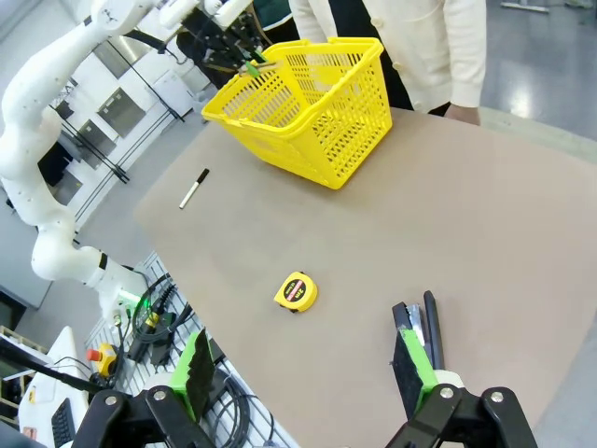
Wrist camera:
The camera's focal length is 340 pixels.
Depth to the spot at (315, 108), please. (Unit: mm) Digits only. 467
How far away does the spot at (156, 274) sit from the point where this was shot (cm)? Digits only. 102.9
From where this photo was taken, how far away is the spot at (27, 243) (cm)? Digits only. 347.0
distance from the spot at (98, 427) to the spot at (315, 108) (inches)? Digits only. 18.4
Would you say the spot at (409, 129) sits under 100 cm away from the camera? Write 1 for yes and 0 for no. 1
